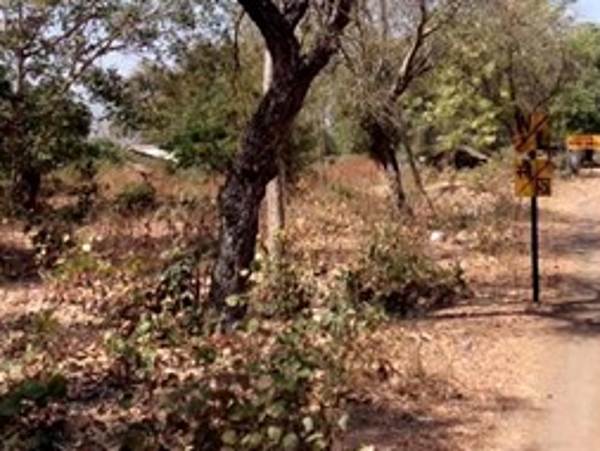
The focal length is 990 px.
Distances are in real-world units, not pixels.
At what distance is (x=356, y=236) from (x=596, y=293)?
5881 millimetres

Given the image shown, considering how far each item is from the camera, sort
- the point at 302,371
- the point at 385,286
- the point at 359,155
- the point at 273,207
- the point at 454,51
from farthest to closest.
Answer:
the point at 359,155 → the point at 454,51 → the point at 273,207 → the point at 385,286 → the point at 302,371

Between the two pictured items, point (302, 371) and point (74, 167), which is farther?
point (74, 167)

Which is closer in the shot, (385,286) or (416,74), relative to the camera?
(385,286)

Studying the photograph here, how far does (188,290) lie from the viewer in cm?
1165

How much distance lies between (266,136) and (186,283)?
74.3 inches

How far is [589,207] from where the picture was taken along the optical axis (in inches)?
1295

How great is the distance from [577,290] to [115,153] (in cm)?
1407

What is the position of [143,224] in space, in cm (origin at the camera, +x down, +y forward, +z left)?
(-6, 1968, 290)

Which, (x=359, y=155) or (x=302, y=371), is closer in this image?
(x=302, y=371)

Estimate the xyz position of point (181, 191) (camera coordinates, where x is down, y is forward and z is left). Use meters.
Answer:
(-0.85, 24.25, 2.73)

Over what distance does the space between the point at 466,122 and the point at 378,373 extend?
81.2ft

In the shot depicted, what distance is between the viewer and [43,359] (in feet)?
30.2

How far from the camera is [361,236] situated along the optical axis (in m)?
19.0

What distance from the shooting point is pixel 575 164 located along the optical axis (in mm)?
51995

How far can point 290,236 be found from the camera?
19.4 m

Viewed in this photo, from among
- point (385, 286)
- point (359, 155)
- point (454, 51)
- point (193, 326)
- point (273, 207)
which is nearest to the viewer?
point (193, 326)

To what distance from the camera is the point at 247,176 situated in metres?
11.6

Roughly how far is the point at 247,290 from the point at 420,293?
338 centimetres

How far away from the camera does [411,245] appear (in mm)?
14869

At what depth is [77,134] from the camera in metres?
22.2

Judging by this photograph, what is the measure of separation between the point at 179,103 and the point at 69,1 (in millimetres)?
3596

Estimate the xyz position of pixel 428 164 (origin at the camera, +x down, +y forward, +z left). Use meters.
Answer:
(-2.48, 40.97, -5.28)
